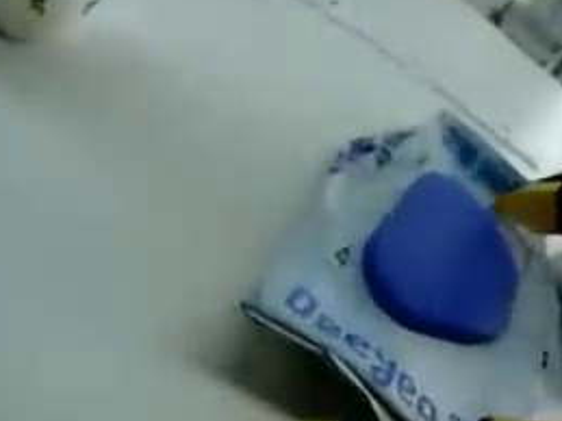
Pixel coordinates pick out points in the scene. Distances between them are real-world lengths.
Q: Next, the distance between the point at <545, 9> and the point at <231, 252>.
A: Best guess: 3.358 metres.
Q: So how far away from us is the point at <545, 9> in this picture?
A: 2.604 metres from the camera.
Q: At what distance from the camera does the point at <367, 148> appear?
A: Around 0.220 metres.
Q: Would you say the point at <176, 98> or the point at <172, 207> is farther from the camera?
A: Probably the point at <176, 98>.
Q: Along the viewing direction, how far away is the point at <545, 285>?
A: Depth: 0.205 metres.
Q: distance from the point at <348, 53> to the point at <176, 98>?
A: About 0.161 metres apart.
